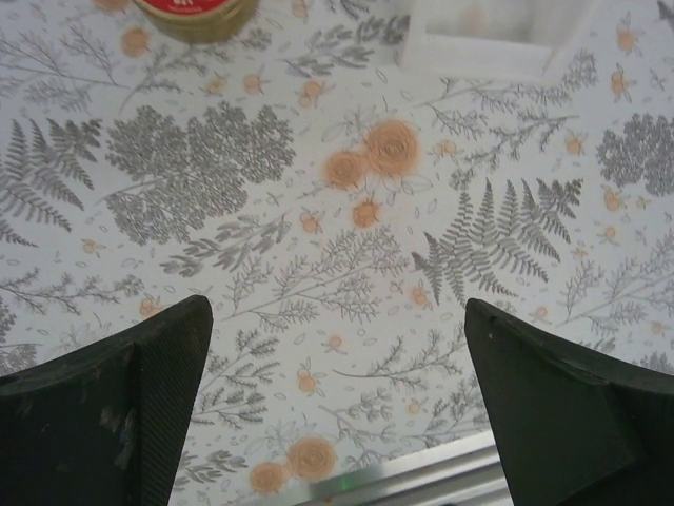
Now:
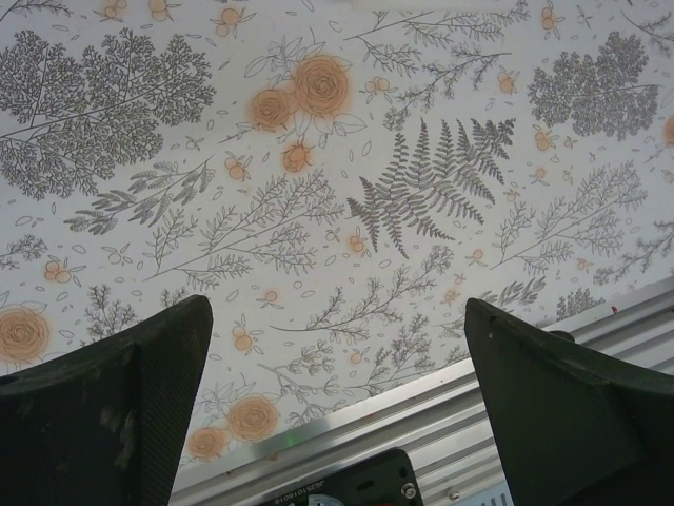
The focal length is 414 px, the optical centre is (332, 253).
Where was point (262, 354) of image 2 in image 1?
[324, 397]
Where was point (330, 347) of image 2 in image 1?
[389, 395]
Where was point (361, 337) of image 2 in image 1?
[420, 388]
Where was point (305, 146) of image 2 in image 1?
[374, 202]
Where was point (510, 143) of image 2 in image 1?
[577, 203]
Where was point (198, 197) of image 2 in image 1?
[274, 247]
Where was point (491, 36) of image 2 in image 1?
[558, 101]
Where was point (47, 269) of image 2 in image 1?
[143, 305]
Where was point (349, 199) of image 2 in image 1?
[413, 253]
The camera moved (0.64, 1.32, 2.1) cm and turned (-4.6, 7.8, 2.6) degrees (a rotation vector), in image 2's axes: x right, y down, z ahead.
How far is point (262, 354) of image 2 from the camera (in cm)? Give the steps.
Match in image 1: (324, 397)
Lens distortion: small
With the camera's turn undone = (324, 397) rotated by (4.6, -7.8, -2.6) degrees = (274, 363)
Disparity in x = 274 - 262 = 12 px
Pixels from centre = 274 - 332 = -58 px
Depth = (focal length * move right - pixels from centre * move ahead) / disparity = (414 * 0.64 - (-58) * 2.1) / 12 = (264.96 - (-121.8)) / 12 = 386.76 / 12 = 32.2 cm
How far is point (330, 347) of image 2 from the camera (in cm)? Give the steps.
Match in image 1: (389, 395)
Lens distortion: small
With the camera's turn undone = (389, 395) rotated by (4.6, -7.8, -2.6) degrees = (337, 356)
Disparity in y = 356 - 347 = 9 px, too small to triangulate
Estimated depth ~ 34.1 cm
